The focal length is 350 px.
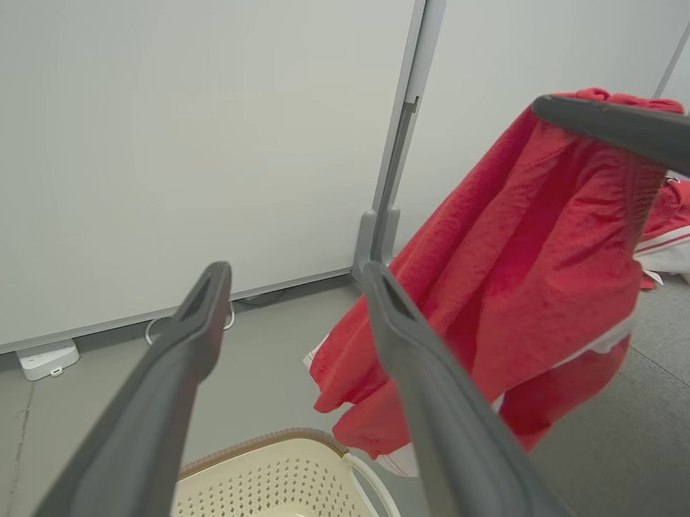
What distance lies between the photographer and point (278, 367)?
722 mm

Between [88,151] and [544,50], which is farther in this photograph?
[544,50]

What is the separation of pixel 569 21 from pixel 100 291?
1211 millimetres

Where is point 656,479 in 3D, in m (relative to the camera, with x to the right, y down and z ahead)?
(0.310, 0.220, 0.367)

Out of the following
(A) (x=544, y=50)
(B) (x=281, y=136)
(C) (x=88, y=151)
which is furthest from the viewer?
(A) (x=544, y=50)

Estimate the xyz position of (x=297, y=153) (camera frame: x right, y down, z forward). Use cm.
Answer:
(-9.1, -20.6, 67.7)

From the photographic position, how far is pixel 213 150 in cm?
58.5

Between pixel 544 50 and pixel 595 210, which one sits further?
pixel 544 50

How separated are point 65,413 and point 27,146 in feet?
1.46

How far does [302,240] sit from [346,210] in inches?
4.99

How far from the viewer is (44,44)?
392 millimetres

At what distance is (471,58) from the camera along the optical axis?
77.9 cm

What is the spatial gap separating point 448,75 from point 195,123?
21.63 inches

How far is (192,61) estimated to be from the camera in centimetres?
49.8

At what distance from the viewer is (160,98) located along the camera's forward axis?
1.638 ft

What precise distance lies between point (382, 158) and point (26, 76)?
0.64 metres

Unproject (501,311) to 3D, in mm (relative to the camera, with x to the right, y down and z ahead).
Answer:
(79, 27, 187)

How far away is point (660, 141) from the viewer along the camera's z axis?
0.13m

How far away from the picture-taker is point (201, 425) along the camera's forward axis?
0.58 meters

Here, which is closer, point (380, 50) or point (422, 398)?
point (422, 398)

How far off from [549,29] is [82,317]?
1197mm

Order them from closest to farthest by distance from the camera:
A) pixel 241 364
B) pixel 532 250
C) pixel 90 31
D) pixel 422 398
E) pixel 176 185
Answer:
pixel 422 398 → pixel 532 250 → pixel 90 31 → pixel 176 185 → pixel 241 364

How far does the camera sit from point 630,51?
1053 millimetres
